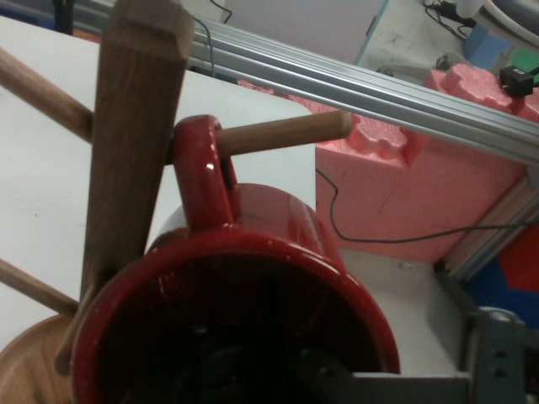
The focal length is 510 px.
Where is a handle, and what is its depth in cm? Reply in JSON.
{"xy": [202, 169], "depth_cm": 15.4}
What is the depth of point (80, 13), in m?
0.808
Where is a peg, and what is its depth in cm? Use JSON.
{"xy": [287, 133], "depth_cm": 15.7}
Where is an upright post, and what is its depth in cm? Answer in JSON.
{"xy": [131, 135], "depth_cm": 14.8}
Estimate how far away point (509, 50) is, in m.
1.766
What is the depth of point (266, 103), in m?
0.677
